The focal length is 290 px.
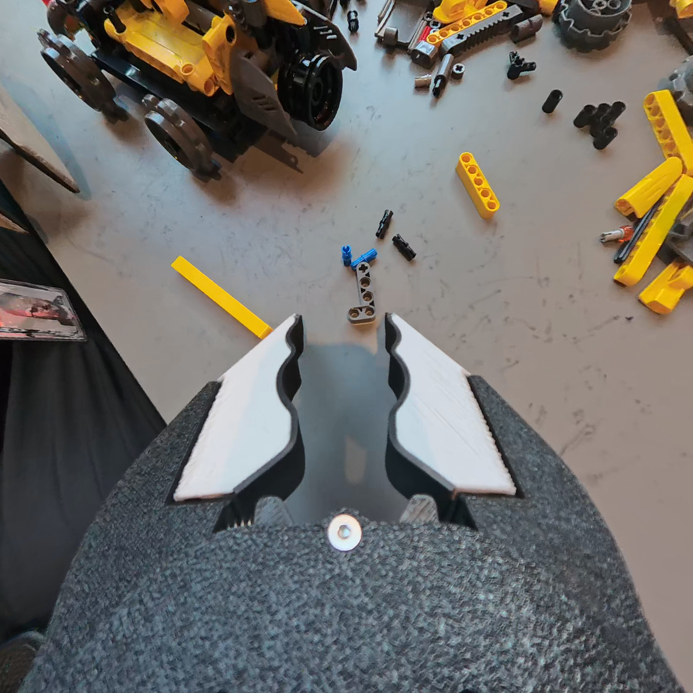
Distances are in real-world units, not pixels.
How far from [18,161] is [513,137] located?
1.029 feet

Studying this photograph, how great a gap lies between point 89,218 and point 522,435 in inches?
9.89

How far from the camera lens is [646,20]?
0.182m

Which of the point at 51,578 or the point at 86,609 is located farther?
the point at 51,578

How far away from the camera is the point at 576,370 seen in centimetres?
14.8

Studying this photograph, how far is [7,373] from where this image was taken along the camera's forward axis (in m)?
0.237

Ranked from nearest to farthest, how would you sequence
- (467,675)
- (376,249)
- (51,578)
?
(467,675), (376,249), (51,578)

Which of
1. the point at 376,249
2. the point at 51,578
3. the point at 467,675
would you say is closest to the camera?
the point at 467,675

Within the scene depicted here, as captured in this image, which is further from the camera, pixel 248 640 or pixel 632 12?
pixel 632 12

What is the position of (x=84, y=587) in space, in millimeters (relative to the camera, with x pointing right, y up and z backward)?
(-43, -40, -48)

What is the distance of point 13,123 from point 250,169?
117 mm

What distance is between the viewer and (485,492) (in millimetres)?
62

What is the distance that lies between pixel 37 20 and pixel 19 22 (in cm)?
1.4

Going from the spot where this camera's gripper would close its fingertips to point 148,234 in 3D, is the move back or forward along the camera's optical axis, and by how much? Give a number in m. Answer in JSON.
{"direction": "forward", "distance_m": 0.023}

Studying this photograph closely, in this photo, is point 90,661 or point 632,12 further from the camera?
point 632,12

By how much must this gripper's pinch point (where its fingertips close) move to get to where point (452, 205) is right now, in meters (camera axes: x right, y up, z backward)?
(0.061, 0.067, -0.015)

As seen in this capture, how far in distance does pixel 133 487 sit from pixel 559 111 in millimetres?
269

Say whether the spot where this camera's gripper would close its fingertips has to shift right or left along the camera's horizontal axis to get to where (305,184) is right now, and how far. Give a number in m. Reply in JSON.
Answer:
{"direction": "left", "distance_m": 0.024}

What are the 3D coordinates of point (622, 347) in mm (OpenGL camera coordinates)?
(141, 0, -149)

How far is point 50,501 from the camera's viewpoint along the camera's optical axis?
8.22 inches

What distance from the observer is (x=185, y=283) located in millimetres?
169

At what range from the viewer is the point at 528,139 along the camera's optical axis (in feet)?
0.566

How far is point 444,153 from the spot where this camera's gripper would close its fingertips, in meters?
0.120

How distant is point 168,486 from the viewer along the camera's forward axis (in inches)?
2.48

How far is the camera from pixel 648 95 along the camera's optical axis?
173 mm

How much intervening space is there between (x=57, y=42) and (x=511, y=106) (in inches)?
10.10

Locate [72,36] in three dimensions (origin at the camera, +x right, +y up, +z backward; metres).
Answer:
(-0.163, 0.184, -0.173)
